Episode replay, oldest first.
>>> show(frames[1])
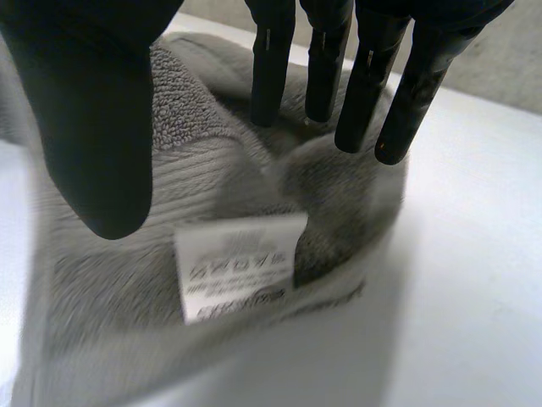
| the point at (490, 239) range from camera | 333 mm |
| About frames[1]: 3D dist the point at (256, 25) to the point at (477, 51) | 460 mm |
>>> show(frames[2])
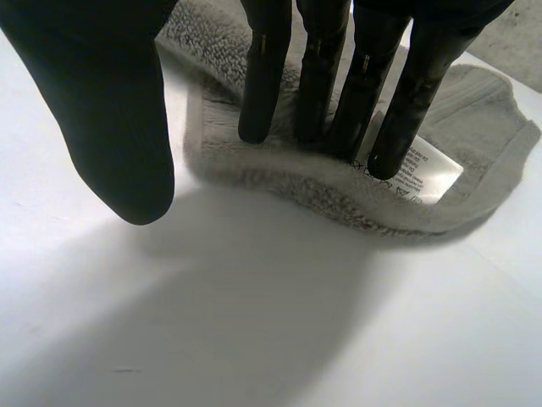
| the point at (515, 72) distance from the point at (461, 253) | 450 mm |
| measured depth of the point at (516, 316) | 268 mm |
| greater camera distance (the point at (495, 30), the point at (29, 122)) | The point at (495, 30) |
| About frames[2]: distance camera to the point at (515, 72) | 562 mm |
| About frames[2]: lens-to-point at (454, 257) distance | 293 mm |
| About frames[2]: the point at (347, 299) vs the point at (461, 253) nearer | The point at (347, 299) |
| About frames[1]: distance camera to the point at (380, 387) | 223 mm |
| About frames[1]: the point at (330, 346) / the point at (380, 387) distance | 41 mm |
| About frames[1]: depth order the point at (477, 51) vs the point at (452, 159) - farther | The point at (477, 51) |
